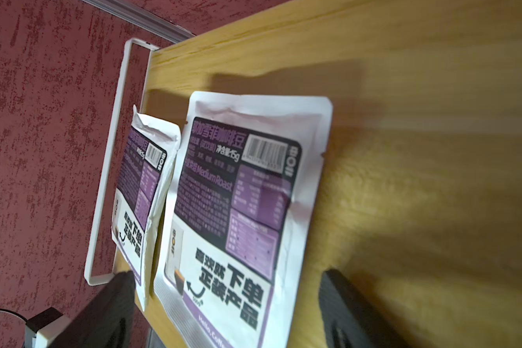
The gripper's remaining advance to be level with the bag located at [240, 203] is 3.2 cm.
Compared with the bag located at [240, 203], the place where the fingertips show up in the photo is lower.
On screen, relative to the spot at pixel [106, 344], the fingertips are higher.
